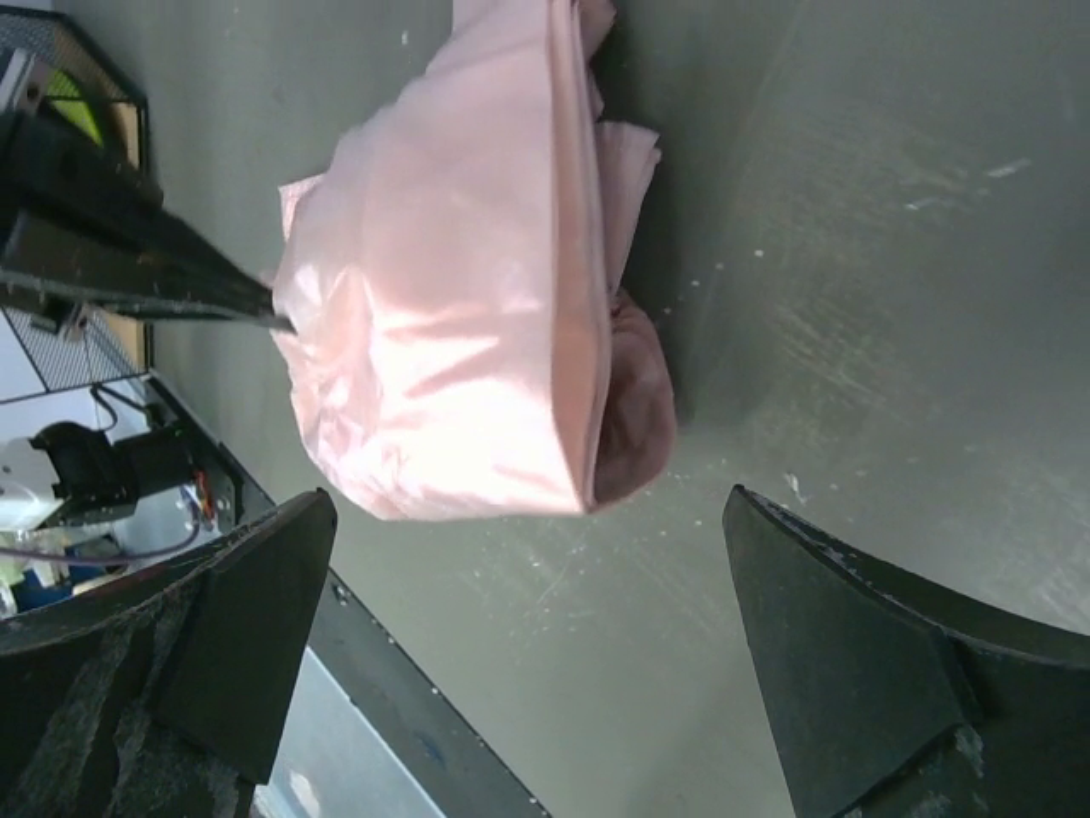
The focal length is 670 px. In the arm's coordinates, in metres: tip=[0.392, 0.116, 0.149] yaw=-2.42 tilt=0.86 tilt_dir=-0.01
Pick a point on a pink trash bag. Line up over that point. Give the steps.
Pink trash bag: at (479, 374)
Going straight down, the gripper lands at: (771, 379)
Gap right in the image: about -0.066 m
Gap up in the image: about 0.006 m
Image right, in the arm's axes = (cos(yaw), sin(yaw)) = (cos(-2.42), sin(-2.42)) = (-0.751, -0.661)
Image up, in the arm's axes = (-sin(yaw), cos(yaw)) = (0.661, -0.751)
Move = gap right * image right + gap up * image up = -0.066 * (-0.751, -0.661) + 0.006 * (0.661, -0.751) = (0.054, 0.039) m
Target = tip + move = (0.392, 0.116) + (0.054, 0.039) = (0.446, 0.155) m
Length of the move = sqrt(0.054^2 + 0.039^2) = 0.067 m
Already lined up (within 0.02 m)? 0.067 >= 0.02, so no
